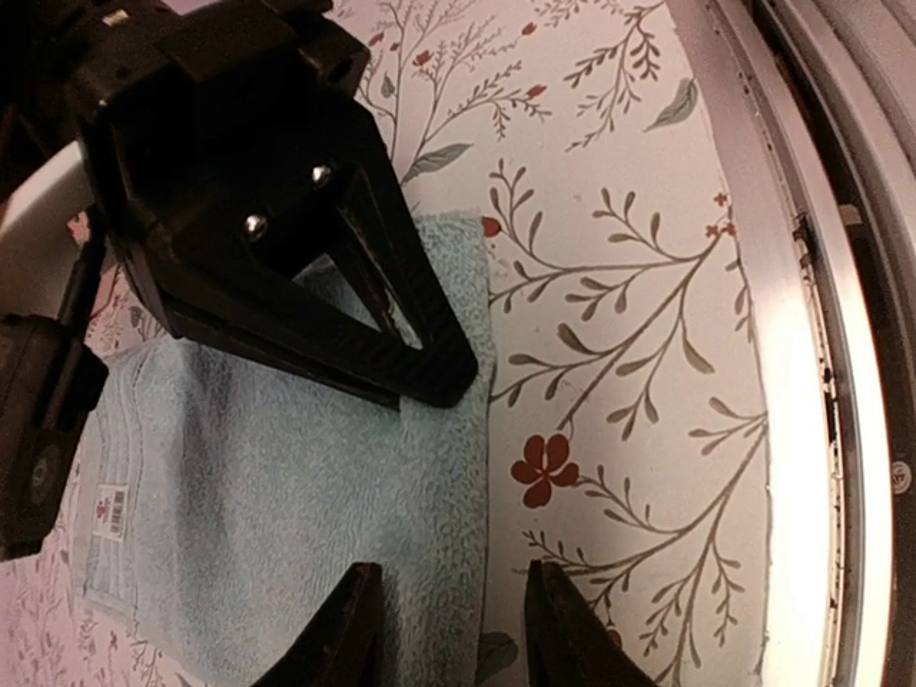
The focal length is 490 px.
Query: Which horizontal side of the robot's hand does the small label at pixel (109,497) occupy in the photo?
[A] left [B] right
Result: A
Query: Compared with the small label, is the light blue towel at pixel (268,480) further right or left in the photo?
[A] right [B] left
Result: A
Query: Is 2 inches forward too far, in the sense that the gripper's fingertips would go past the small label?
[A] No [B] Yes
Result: A
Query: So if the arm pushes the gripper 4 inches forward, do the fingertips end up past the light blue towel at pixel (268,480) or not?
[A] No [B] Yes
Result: B
